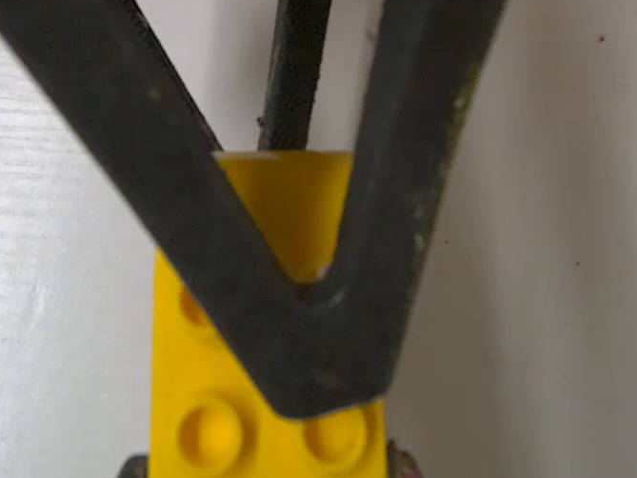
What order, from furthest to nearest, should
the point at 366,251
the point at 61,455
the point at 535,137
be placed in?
the point at 535,137 > the point at 61,455 > the point at 366,251

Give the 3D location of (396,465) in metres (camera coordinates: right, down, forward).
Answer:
(0.011, 0.029, 0.098)

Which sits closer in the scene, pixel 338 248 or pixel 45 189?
pixel 338 248

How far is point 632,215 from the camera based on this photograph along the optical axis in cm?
20.7

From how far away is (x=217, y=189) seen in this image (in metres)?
0.07

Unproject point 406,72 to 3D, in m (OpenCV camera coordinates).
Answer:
(0.009, -0.016, 0.064)

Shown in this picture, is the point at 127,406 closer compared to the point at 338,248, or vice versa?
the point at 338,248

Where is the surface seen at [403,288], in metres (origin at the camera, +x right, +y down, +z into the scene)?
(0.010, 0.005, 0.078)

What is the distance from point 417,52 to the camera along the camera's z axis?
0.06 metres

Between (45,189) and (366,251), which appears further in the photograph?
(45,189)

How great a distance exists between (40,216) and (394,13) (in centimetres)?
14.9

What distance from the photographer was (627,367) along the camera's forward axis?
0.20 meters

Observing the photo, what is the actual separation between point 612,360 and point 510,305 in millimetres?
32

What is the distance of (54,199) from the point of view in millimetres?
184

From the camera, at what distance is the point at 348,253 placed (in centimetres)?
7.5

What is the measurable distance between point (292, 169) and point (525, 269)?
0.13 m

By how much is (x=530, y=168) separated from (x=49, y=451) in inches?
6.26

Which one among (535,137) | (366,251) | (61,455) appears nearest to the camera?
(366,251)

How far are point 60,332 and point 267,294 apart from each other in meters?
0.12

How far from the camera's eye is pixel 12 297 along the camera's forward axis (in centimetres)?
17.8

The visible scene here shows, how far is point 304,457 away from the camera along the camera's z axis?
8.9cm

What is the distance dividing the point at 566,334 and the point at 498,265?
0.03m

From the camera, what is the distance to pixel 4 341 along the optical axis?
0.18 m
